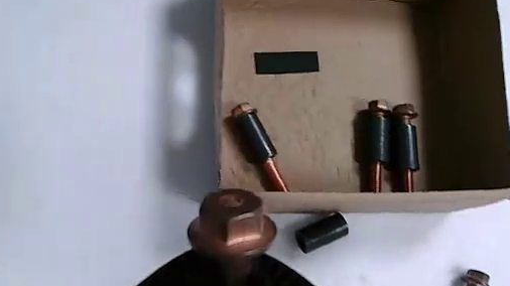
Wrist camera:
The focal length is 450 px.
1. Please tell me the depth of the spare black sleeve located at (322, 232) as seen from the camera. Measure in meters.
Around 0.313 m.
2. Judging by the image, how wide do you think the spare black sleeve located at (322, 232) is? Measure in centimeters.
1.8 cm wide.
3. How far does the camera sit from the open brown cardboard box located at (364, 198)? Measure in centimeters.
27.5 cm or so.
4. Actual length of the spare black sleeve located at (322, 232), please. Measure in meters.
About 0.037 m, I think.
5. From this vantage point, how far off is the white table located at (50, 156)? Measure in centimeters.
Around 31.3 cm.
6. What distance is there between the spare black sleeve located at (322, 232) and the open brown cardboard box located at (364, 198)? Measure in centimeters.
Roughly 4.8 cm in a straight line.
